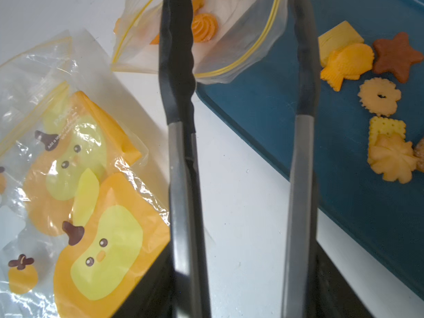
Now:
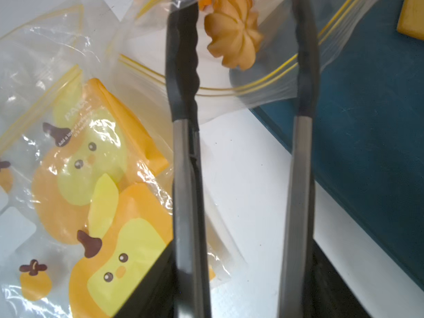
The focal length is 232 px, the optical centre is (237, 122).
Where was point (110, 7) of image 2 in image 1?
[95, 36]
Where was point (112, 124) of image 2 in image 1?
[94, 126]
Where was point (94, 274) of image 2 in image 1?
[76, 260]
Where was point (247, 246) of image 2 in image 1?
[213, 225]
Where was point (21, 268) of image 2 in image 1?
[10, 263]
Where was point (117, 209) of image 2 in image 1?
[98, 199]
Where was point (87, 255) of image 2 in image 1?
[71, 243]
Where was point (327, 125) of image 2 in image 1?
[276, 118]
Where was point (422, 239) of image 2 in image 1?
[358, 205]
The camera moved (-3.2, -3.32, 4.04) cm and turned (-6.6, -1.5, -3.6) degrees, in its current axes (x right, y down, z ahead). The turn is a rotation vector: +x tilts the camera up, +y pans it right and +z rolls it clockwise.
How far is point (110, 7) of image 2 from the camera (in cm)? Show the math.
In image 1: (95, 36)
Lens distortion: small, but non-square pixels can throw off triangulation
Depth by eye ≈ 26.0 cm
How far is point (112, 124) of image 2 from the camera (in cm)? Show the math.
In image 1: (94, 126)
Lens distortion: small
With the camera's turn undone = (94, 126) rotated by (6.6, 1.5, 3.6) degrees = (102, 91)
Shift in y = 91 - 124 = -33 px
Pixels from centre = 91 - 122 = -31 px
Depth = (focal length · move down - pixels from centre · move ahead) / shift = (232 · (-3.32) - (-31) · 4.04) / (-33) = (-770.24 - (-125.24)) / (-33) = -645 / (-33) = 19.5 cm
